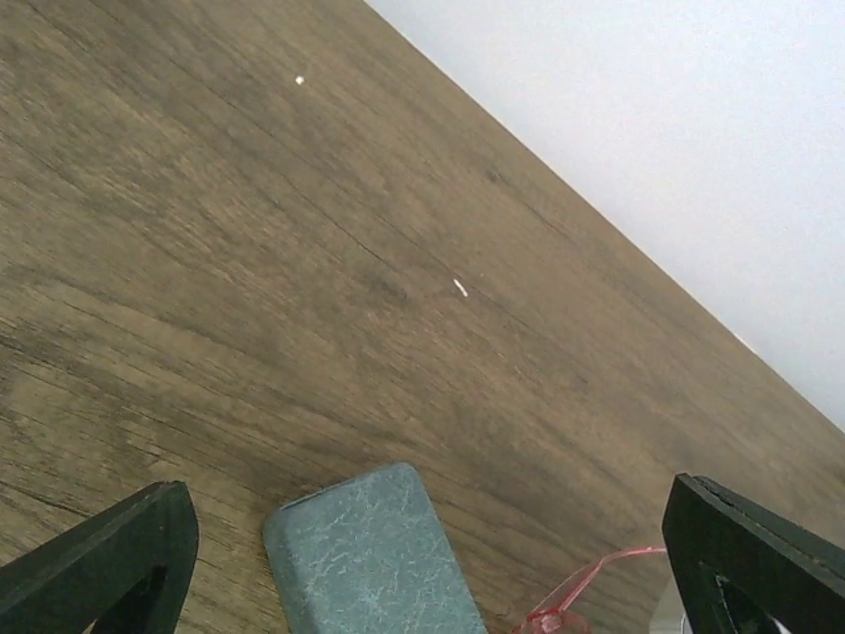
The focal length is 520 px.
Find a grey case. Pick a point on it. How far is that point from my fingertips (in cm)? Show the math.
Where the fingertips would meet: at (431, 510), depth: about 9.5 cm
Grey case: at (359, 551), depth: about 19.5 cm
Ahead = object depth - fingertip depth = 19.5 - 9.5 = 10.0 cm
Right of the fingertips: about -2.6 cm
Down from the fingertips: about 5.2 cm
Straight-line distance = sqrt(ahead^2 + right^2 + down^2) = sqrt(10.0^2 + (-2.6)^2 + 5.2^2) = 11.6 cm
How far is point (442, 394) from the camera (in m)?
0.303
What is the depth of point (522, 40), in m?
0.481
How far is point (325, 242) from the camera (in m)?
0.304
